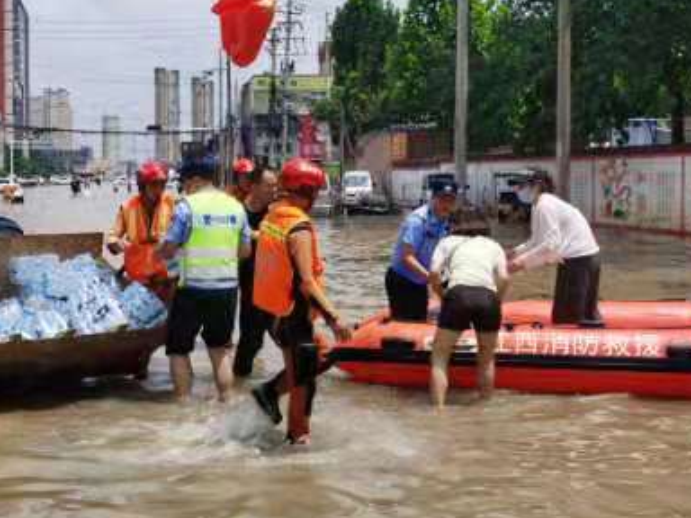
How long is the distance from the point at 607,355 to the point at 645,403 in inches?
17.3

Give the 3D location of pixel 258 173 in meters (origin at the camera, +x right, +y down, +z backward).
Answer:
(-0.67, -0.66, -9.17)

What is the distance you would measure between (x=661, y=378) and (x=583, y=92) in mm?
26749

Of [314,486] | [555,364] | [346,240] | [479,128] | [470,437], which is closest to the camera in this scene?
[314,486]

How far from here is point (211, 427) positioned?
7.34 m

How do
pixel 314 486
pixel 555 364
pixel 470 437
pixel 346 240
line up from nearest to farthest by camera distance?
1. pixel 314 486
2. pixel 470 437
3. pixel 555 364
4. pixel 346 240

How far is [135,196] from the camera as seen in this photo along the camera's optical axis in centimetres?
916

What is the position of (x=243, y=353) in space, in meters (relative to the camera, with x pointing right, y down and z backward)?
(-0.73, 0.68, -8.62)

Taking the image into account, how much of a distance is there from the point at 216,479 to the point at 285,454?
0.68m

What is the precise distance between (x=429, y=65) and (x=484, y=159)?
7.36 metres

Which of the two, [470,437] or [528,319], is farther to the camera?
[528,319]

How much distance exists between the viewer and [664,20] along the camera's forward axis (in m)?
28.9

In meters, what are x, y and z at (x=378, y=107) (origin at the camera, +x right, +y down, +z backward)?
(1.86, -8.60, -67.85)

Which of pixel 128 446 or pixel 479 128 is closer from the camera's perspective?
pixel 128 446

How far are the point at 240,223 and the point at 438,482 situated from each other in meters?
2.41

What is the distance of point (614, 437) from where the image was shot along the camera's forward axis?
298 inches

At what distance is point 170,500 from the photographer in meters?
5.85

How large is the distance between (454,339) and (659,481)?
88.9 inches

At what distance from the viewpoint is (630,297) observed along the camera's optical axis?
1614cm

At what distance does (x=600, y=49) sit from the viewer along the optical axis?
29.9m

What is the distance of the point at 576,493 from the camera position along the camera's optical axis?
6.17 metres

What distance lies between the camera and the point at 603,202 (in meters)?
35.3

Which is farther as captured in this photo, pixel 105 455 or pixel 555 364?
pixel 555 364
